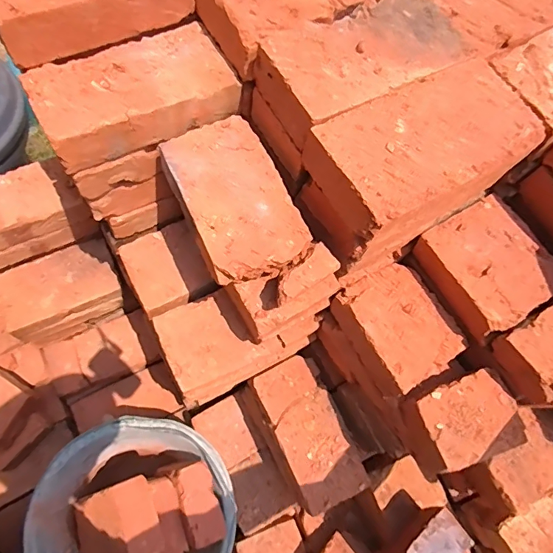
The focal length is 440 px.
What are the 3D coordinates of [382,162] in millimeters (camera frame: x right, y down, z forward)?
(86, -94, 363)

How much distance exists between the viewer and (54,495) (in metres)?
0.605

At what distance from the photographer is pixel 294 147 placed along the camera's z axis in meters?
0.416

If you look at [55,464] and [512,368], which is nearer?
[512,368]

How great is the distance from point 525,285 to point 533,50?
22.4 centimetres

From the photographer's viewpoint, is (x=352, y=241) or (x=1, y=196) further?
(x=1, y=196)

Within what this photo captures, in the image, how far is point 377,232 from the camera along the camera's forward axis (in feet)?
1.211

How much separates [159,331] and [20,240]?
308 mm

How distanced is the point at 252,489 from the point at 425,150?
0.575m

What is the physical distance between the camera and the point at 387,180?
357mm

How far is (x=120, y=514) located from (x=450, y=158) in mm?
541

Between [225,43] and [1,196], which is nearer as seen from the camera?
[225,43]

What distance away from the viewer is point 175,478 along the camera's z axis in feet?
1.972

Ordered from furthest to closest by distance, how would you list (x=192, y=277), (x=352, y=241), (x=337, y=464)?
1. (x=337, y=464)
2. (x=192, y=277)
3. (x=352, y=241)

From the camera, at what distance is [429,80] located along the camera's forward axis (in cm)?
40.3

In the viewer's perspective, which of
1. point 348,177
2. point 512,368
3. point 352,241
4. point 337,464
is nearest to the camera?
point 348,177

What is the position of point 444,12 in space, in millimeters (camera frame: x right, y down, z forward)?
(167, -265, 442)

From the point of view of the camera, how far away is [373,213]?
345 mm

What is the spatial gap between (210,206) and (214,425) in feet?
1.429

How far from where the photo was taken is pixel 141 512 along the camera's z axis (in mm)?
550

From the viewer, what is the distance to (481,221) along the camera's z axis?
473 mm

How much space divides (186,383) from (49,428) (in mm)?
420

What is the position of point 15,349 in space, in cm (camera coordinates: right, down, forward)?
(-49.2, 13.8, 79.5)
